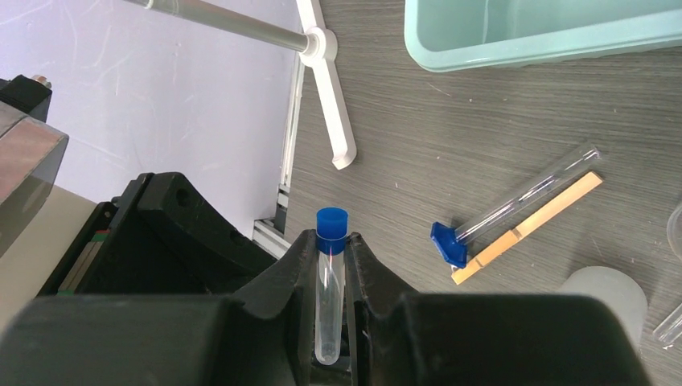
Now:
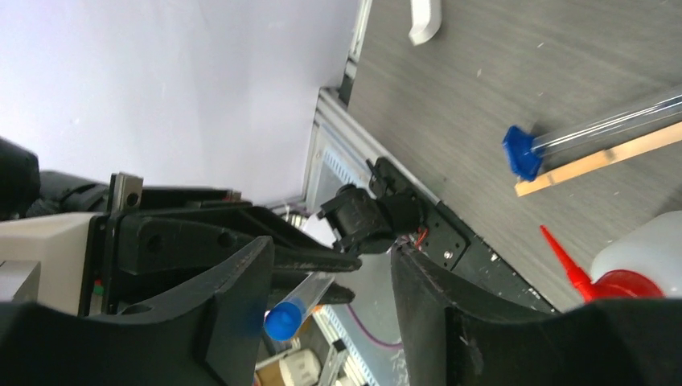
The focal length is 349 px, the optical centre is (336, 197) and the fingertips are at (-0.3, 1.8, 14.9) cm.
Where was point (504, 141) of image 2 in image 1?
[432, 236]
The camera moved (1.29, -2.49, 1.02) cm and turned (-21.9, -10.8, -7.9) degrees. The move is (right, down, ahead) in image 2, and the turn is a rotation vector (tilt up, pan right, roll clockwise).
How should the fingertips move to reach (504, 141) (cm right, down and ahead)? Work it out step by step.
In image 1: (432, 236)
Lens distortion: small
Corrected for the turn = (432, 236) rotated by (21.9, 10.8, 7.9) degrees = (514, 117)
Shift in y = 117 − 141 = -24 px
Pixels from centre = 117 − 197 = -80 px
Depth = (focal length × move down − pixels from centre × move ahead) ÷ shift = (349 × (-2.49) − (-80) × 1.02) ÷ (-24) = (-869.01 − (-81.6)) ÷ (-24) = -787.41 ÷ (-24) = 32.8 cm
Right of the camera = (x − centre x) × depth ÷ focal length = (504 − 336) × 32.8 ÷ 349 = 15.8 cm
Down from the camera = (y − centre y) × depth ÷ focal length = (141 − 197) × 32.8 ÷ 349 = -5.3 cm
From the fingertips = (right, down, depth) − fingertips = (15.8, -5.3, 32.8) − (-0.3, 1.8, 14.9) = (16.1, -7.1, 17.9) cm
If I closed now, would that point be between the fingertips? no
